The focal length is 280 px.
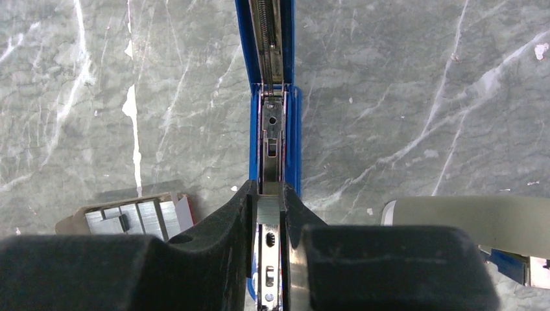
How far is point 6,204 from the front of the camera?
212mm

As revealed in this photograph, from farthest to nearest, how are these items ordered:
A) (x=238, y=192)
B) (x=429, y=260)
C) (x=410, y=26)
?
(x=410, y=26), (x=238, y=192), (x=429, y=260)

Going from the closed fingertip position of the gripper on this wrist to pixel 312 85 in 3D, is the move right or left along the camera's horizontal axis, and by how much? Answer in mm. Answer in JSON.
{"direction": "right", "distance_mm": 27}

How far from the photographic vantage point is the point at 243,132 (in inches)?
7.47

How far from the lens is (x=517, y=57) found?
0.17 meters

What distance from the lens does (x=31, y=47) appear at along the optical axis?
0.19 meters

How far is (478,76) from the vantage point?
17.3cm

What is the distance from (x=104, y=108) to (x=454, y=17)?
0.777ft

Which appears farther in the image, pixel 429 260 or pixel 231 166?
pixel 231 166

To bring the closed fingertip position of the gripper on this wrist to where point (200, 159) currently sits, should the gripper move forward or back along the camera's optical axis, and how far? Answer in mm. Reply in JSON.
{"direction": "forward", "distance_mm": 45}

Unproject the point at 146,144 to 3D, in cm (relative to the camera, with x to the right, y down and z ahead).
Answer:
(-9.4, -0.7, 19.6)

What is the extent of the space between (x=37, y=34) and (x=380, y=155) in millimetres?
248

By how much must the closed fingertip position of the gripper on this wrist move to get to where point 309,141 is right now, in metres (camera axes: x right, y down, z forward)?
(0.025, -0.027, 0.038)

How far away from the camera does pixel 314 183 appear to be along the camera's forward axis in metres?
0.19

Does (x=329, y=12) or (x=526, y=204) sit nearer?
(x=526, y=204)

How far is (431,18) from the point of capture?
17.1 cm

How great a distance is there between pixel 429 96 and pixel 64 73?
0.25 m

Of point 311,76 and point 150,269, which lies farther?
point 311,76

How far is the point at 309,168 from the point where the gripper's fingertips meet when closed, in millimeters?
48

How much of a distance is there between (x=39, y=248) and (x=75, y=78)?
0.21m

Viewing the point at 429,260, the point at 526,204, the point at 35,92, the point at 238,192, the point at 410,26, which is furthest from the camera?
the point at 35,92

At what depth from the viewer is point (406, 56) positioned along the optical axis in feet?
0.57

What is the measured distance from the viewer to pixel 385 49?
0.577 feet

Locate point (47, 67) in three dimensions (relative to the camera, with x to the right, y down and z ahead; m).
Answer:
(-0.163, -0.061, 0.195)

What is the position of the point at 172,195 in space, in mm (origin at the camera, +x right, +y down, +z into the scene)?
(-73, 29, 192)

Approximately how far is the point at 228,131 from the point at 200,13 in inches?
3.08

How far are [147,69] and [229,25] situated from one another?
0.06 meters
